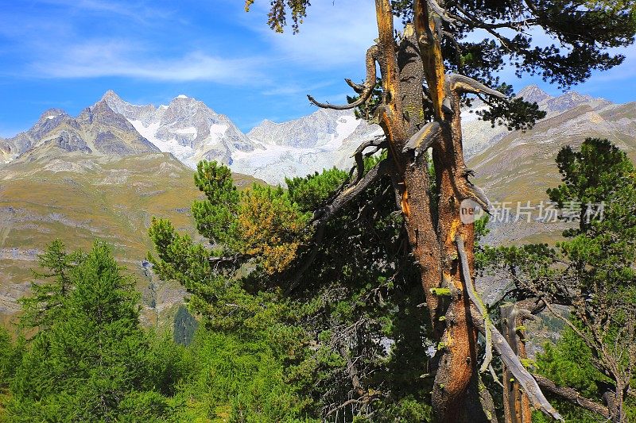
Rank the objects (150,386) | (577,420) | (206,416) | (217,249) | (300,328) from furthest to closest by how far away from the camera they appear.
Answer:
(150,386) > (206,416) > (577,420) > (217,249) > (300,328)

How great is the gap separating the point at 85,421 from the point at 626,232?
84.8ft

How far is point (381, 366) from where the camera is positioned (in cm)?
1055

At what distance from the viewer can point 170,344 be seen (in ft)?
137

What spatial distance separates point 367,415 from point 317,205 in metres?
4.95

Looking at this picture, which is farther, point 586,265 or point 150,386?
point 150,386

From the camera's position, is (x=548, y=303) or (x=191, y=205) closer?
(x=548, y=303)

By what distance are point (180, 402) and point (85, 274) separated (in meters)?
10.8

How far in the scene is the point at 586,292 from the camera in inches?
421

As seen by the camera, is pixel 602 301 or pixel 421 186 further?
pixel 602 301

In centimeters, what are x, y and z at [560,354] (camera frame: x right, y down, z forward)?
(1104, 652, 1986)

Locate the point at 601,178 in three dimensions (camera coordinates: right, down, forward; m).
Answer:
(6.65, -0.78, 10.22)

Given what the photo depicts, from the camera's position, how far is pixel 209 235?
37.6ft

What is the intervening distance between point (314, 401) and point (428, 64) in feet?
25.8

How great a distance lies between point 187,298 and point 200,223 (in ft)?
7.46

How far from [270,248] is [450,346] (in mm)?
4465

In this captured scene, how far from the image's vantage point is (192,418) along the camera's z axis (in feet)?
84.9

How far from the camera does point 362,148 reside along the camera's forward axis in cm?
788

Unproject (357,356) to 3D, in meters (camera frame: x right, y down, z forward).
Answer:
(0.93, 3.43, 10.28)

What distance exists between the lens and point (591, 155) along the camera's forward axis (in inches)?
415

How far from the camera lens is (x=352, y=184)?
918 cm

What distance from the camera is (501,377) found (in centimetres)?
1051

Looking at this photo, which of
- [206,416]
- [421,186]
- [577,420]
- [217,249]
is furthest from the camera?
[206,416]
